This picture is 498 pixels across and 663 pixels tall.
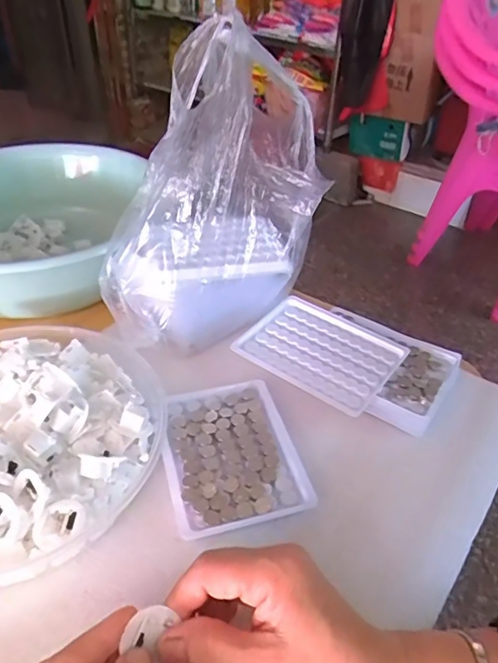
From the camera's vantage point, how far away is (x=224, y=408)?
1.428ft

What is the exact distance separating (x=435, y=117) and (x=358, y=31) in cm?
46.4

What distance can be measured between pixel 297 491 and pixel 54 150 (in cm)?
51.3

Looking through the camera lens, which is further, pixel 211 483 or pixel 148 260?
pixel 148 260

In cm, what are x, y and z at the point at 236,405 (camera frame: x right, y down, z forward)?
(-1.0, 6.1, 43.7)

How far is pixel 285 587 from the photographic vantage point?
0.264m

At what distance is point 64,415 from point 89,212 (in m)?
0.375

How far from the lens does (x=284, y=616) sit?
26.0 cm

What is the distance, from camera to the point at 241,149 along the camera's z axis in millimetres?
404

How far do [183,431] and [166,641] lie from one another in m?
0.169

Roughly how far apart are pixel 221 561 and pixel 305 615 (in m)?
0.049

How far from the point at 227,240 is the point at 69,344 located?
0.166 metres

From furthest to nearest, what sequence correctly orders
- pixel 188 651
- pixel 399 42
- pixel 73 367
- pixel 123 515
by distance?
1. pixel 399 42
2. pixel 73 367
3. pixel 123 515
4. pixel 188 651

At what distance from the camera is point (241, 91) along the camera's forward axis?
1.279 feet

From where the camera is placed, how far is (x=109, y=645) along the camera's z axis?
258 mm

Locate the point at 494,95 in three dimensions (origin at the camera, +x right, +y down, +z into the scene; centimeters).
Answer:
(73.1, -70.3, 158.6)

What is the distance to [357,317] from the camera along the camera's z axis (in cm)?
51.2

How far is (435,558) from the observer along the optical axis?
36.7 centimetres

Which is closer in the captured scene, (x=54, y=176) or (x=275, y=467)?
(x=275, y=467)

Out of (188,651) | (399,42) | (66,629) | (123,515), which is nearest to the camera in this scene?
(188,651)

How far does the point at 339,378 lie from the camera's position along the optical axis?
0.448 m

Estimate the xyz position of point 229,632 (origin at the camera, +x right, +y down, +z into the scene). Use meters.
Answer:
(-0.010, 0.149, 0.264)

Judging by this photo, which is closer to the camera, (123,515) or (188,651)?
(188,651)
